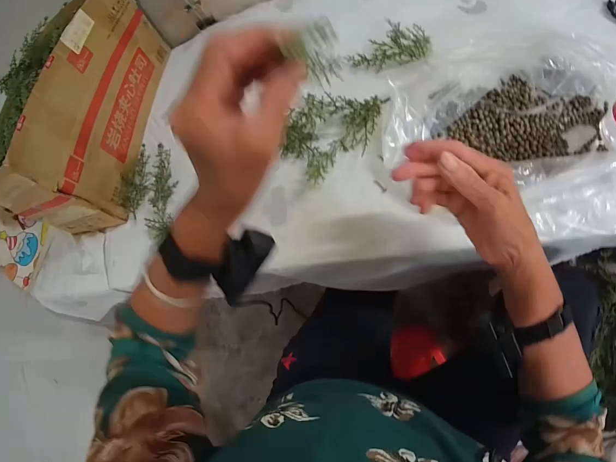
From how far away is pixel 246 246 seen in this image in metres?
0.280

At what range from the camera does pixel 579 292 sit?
0.300 meters

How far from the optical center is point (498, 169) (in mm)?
237

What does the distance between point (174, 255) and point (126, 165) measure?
378 millimetres

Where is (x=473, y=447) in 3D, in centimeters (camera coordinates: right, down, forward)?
(14.7, 20.8, 24.0)

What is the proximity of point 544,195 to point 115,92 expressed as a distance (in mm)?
680

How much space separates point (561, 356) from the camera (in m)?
0.236

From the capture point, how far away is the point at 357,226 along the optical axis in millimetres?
387

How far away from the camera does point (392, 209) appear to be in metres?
0.378

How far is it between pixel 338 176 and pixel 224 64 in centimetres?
27.1

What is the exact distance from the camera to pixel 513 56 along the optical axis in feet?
1.191

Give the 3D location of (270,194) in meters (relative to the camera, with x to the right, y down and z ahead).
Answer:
(-0.051, -0.048, 0.443)

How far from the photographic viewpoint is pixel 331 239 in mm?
397

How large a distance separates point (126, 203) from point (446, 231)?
20.35 inches

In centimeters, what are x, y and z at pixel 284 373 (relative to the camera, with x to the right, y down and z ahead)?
(-4.9, 24.4, 54.3)

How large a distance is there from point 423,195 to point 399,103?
0.157 metres

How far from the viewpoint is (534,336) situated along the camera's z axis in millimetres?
247
